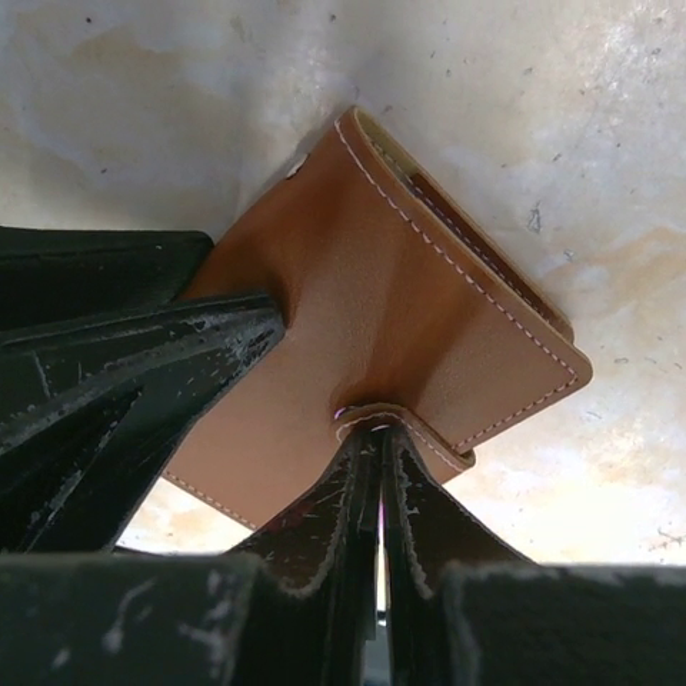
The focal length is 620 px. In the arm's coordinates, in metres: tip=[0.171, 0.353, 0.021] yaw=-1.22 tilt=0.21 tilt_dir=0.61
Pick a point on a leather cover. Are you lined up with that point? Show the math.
Leather cover: pixel (428, 342)
Going straight down, the gripper lands at: (380, 386)
Offset right in the image ≈ 0.011 m
Offset up in the image ≈ 0.028 m
Image right, in the arm's axes = (cos(yaw), sin(yaw)) = (cos(-1.22), sin(-1.22)) = (0.344, -0.939)
Image up, in the arm's axes = (-sin(yaw), cos(yaw)) = (0.939, 0.344)
Move = offset right × image right + offset up × image up = 0.011 × (0.344, -0.939) + 0.028 × (0.939, 0.344) = (0.030, -0.001) m
Goal = tip + move = (0.171, 0.353) + (0.030, -0.001) = (0.201, 0.352) m
Distance to move = √(0.030² + (-0.001)²) = 0.030 m
Lined up (within 0.02 m)? 0.030 ≥ 0.02, so no
